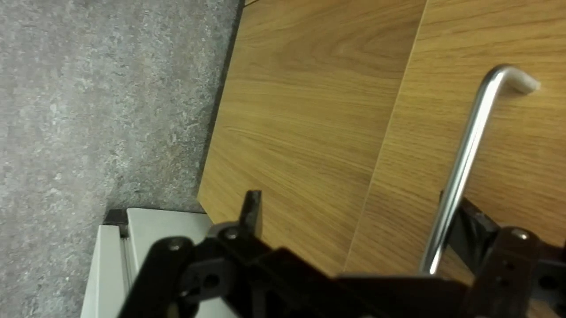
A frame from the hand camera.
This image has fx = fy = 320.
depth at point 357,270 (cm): 30.1
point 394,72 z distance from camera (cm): 30.4
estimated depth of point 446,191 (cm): 14.9
